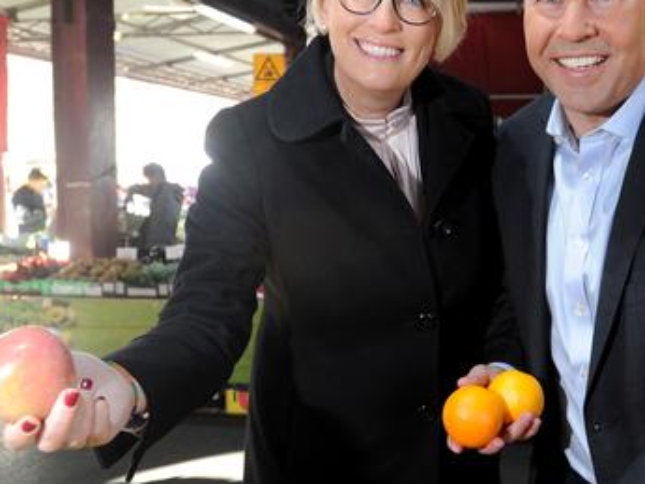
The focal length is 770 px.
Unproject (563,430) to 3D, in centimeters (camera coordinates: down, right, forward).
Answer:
(37, 47, 148)

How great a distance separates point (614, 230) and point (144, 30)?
11.7m

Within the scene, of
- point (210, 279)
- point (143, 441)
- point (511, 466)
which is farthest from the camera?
point (511, 466)

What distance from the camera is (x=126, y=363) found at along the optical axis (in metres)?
1.15

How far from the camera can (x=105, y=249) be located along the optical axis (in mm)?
5989

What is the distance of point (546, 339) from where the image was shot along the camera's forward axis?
139 centimetres

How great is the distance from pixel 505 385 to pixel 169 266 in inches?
166

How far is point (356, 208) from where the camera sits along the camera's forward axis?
1.45m

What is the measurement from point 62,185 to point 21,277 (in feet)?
2.42

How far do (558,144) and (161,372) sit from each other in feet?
2.62

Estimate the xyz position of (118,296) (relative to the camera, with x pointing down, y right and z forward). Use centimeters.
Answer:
(34, -128, 512)

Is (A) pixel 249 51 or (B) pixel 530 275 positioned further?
(A) pixel 249 51

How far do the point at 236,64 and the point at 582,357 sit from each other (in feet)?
50.4

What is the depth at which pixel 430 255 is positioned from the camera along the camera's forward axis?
4.80 ft

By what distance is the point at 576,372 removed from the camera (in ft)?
4.39

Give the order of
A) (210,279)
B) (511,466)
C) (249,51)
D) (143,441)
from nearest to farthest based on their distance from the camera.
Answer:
(143,441)
(210,279)
(511,466)
(249,51)

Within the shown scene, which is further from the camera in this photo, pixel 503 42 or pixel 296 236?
pixel 503 42

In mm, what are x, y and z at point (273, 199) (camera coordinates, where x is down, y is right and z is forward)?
(-80, -88, 1447)

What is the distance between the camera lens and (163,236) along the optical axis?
8.12m

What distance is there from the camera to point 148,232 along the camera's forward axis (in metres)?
8.03

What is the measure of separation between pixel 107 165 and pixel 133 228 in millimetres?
3872

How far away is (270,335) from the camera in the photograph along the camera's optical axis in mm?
1570

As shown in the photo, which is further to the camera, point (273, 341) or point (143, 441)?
point (273, 341)
